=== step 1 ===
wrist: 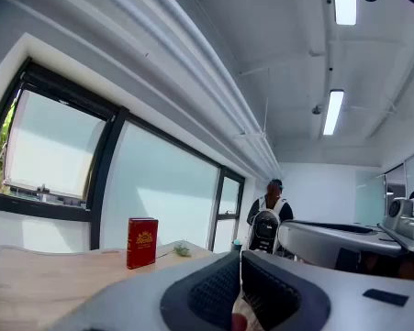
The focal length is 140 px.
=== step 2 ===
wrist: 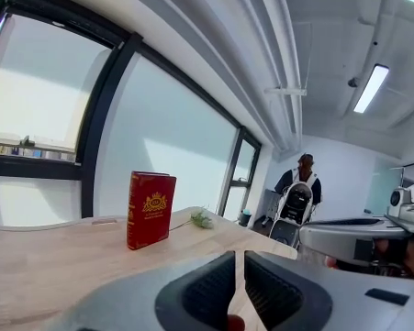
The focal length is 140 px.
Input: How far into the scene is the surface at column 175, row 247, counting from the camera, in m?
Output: 0.50 m.
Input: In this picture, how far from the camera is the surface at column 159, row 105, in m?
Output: 1.10 m.
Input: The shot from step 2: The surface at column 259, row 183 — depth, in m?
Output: 2.63 m.
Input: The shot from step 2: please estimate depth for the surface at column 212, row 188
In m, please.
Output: 1.89 m.
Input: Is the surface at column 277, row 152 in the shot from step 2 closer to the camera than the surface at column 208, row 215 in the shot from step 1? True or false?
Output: False.
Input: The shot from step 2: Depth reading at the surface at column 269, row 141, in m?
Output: 2.39 m.
